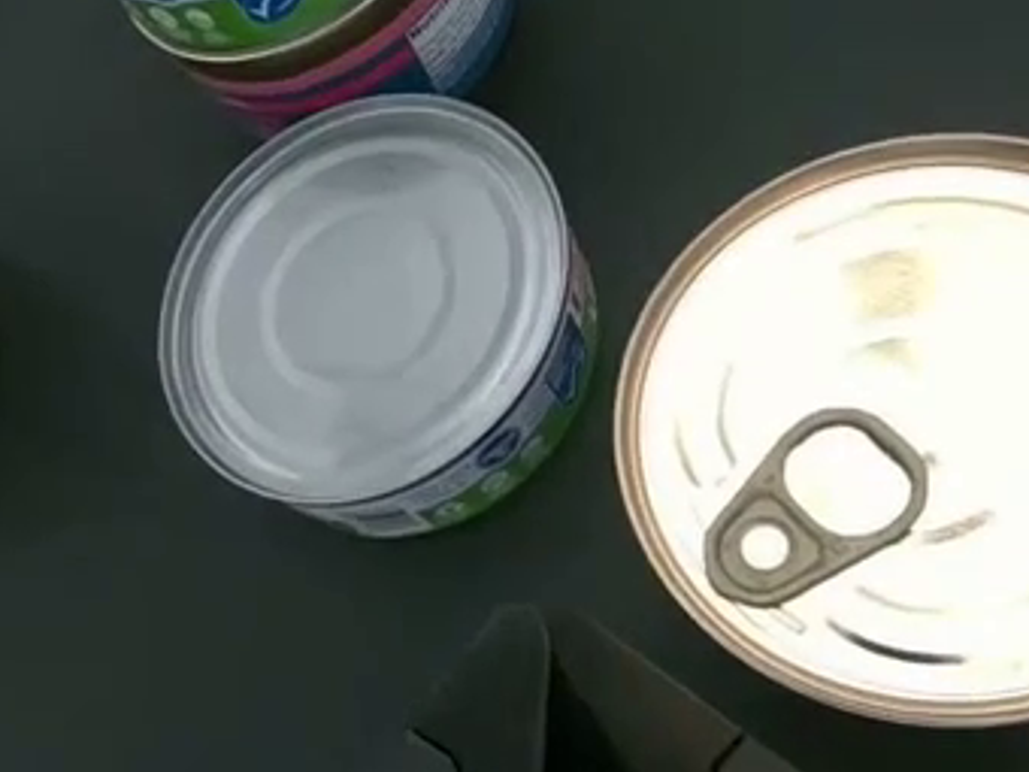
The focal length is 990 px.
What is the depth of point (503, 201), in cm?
17.9
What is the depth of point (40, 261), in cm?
26.8
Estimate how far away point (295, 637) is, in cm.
20.8
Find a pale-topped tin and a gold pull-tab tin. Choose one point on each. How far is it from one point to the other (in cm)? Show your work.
Pale-topped tin: pixel (370, 310), depth ≈ 18.4 cm
Gold pull-tab tin: pixel (963, 422), depth ≈ 13.4 cm
Difference in the image plane ≈ 8.8 cm
Depth difference = 18.4 − 13.4 = 5.0 cm
Straight-line distance = √(difference in the image plane² + depth difference²) = √(8.8² + 5.0²) = 10.1 cm
